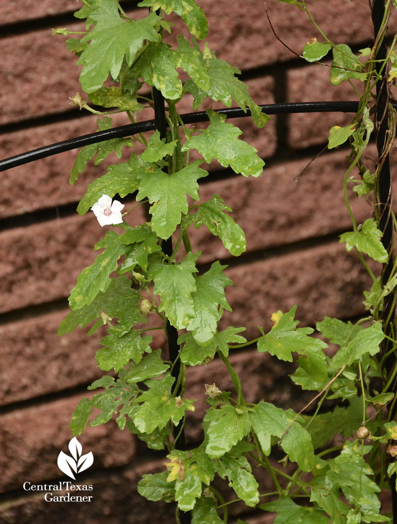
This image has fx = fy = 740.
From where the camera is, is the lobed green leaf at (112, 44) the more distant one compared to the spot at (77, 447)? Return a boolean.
False
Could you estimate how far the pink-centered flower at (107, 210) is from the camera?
0.515 m
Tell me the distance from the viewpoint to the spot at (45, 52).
0.666 m
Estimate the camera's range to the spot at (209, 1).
0.673 m
